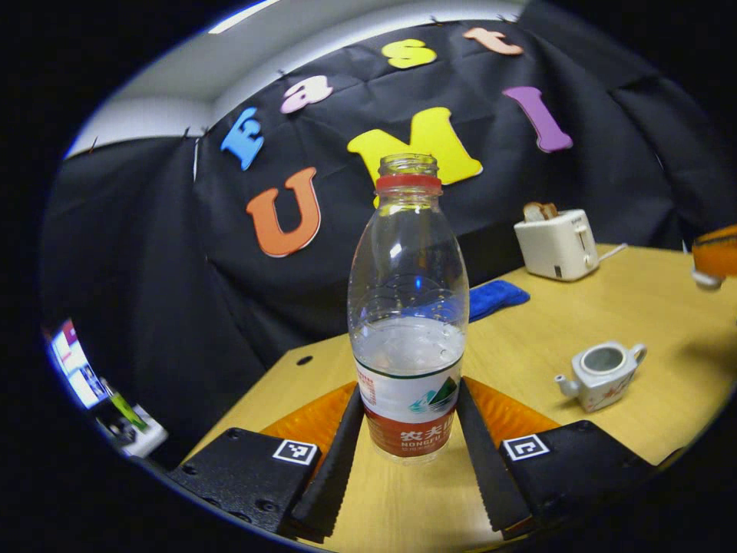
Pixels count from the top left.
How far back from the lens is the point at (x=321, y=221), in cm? 71 cm
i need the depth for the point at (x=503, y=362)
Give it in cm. 27 cm
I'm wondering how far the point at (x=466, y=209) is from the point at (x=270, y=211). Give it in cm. 61 cm
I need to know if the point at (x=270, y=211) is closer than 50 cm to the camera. nope
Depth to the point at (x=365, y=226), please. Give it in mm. 669 mm
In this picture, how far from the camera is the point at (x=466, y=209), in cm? 59 cm
